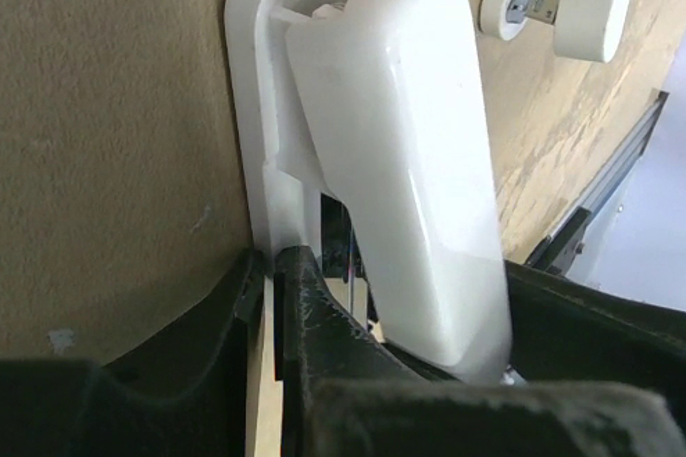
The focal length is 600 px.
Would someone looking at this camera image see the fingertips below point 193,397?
No.

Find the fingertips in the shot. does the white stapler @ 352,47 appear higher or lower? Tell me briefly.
In the shot, the white stapler @ 352,47 appears higher than the fingertips.

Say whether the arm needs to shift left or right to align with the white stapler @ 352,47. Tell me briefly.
Right, judging by the image.

